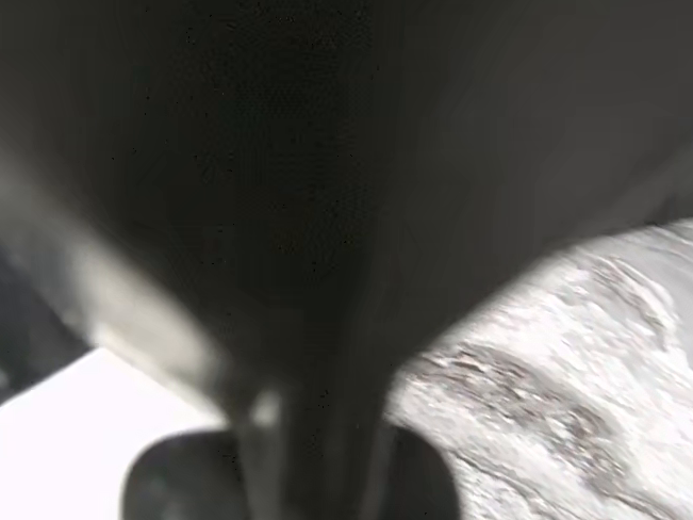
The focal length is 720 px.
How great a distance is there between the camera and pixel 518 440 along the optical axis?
0.30 m

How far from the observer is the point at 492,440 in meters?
0.30

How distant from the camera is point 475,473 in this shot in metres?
0.28

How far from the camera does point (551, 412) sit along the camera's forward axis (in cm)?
31.6

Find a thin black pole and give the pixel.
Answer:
[290, 518]
